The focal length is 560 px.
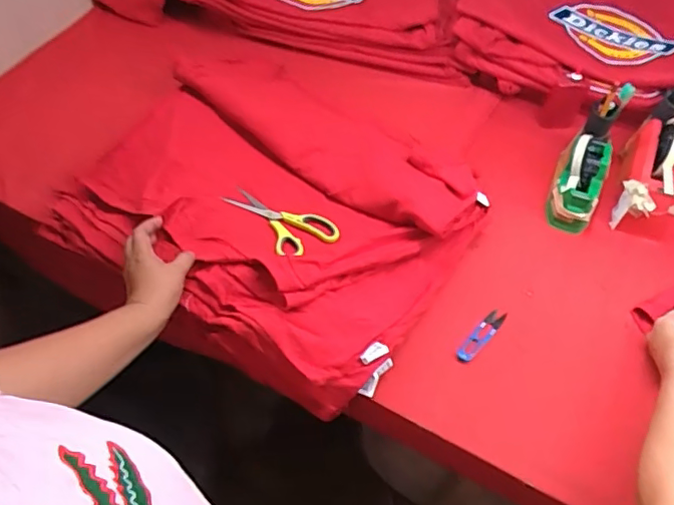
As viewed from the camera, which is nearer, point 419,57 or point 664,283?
point 664,283

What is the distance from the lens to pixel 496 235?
2.860 feet

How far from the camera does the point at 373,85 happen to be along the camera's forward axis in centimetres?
107.3

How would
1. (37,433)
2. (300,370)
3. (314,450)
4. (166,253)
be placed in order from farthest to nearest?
(314,450) > (166,253) > (300,370) > (37,433)

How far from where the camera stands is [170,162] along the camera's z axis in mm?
881

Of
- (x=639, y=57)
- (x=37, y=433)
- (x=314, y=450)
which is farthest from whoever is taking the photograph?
(x=314, y=450)

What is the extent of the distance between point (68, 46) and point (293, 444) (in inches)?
43.35

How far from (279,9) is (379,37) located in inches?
7.98

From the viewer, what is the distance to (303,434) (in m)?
1.524

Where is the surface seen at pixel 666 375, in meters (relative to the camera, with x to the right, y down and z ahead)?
(0.402, 0.150, 0.682)

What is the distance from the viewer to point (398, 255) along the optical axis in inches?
30.74

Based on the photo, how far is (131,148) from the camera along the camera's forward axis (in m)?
0.905

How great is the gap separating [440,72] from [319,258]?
1.709 ft

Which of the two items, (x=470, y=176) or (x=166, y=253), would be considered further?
(x=470, y=176)

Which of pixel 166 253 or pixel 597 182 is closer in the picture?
pixel 166 253

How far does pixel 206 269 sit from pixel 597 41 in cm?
83.7

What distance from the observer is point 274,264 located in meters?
0.747

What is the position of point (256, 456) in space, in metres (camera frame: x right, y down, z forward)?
(-0.222, 0.562, 1.535)

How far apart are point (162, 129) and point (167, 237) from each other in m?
0.236

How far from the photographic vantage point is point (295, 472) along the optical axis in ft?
4.930

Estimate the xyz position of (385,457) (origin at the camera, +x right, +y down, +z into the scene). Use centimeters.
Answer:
(10.2, 43.0, 116.9)

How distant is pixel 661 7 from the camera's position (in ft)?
3.746

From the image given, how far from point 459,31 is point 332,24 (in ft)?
0.808
